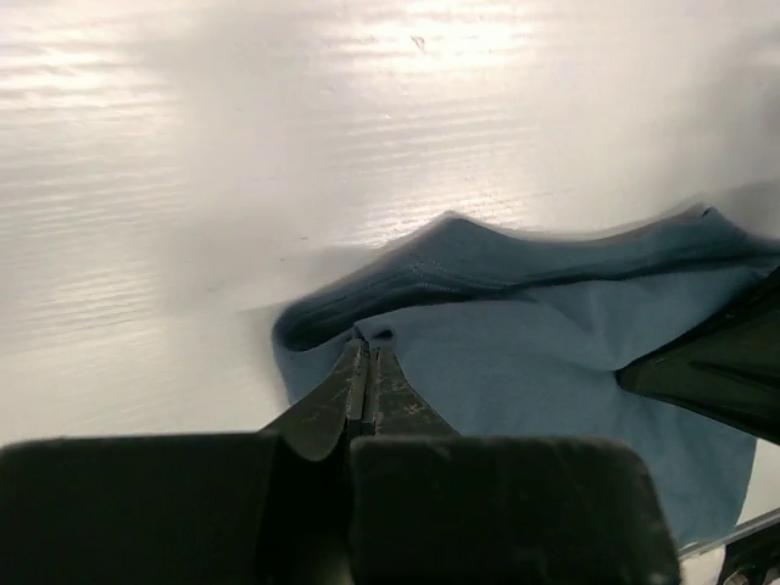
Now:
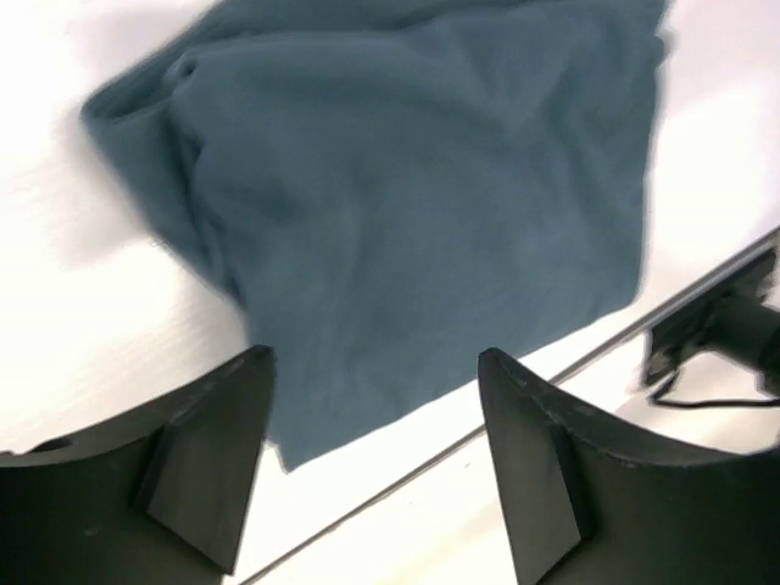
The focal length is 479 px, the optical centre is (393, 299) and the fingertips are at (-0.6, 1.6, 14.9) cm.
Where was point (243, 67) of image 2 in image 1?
[421, 331]
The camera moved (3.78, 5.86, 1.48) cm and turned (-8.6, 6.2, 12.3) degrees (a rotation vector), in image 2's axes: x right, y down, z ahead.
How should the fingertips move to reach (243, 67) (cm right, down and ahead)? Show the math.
Match in image 1: (421, 331)
Lens distortion: small
Corrected for the turn = (421, 331) rotated by (8.6, -6.2, -12.3) degrees = (368, 258)
Parallax in y = 258 - 67 = 191 px
Pixels from centre = 258 - 299 = -41 px
Depth = (focal length · move down - pixels from centre · move ahead) / parallax = (479 · 5.86 - (-41) · 1.48) / 191 = (2806.94 - (-60.68)) / 191 = 2867.62 / 191 = 15.0 cm
Right of the camera = (x - centre x) · depth / focal length = (243 - 393) · 15.0 / 479 = -4.7 cm
Down from the camera = (y - centre y) · depth / focal length = (67 - 299) · 15.0 / 479 = -7.3 cm
From the fingertips = (right, down, depth) - fingertips = (-4.7, -7.3, 15.0) - (-0.6, 1.6, 14.9) = (-4.1, -8.9, 0.1) cm
Between the fingers? no
